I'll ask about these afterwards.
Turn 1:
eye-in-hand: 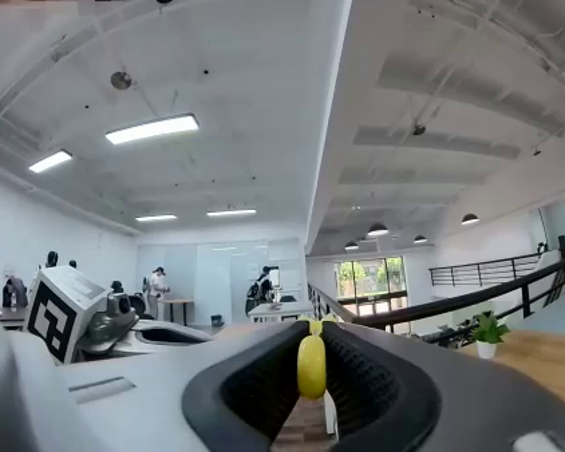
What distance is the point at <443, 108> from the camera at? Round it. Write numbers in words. two hundred fifty-one centimetres
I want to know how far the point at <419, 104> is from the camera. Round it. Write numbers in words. two hundred fifty-one centimetres
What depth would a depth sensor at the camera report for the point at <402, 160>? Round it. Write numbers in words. four hundred fourteen centimetres
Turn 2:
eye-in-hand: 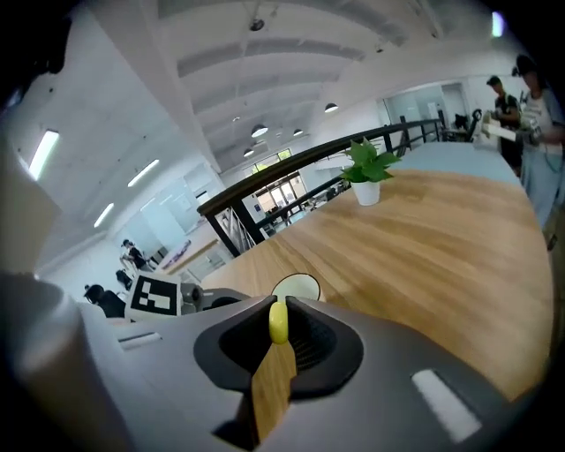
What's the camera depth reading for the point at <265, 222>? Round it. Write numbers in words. seventy-four centimetres
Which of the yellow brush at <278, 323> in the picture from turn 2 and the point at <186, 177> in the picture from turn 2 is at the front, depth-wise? the yellow brush at <278, 323> in the picture from turn 2
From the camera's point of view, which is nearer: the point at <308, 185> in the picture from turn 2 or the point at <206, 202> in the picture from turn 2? the point at <206, 202> in the picture from turn 2
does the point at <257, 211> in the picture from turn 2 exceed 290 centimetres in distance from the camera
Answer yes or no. yes
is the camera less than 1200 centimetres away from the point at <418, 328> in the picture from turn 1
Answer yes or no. yes
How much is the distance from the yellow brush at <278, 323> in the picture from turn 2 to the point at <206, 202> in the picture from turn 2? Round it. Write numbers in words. sixty-six centimetres
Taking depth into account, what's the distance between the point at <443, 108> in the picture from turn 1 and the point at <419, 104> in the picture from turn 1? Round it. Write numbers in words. fifty-five centimetres
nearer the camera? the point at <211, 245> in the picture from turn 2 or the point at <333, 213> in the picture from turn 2 the point at <333, 213> in the picture from turn 2
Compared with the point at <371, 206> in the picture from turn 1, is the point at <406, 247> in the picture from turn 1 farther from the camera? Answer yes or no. yes
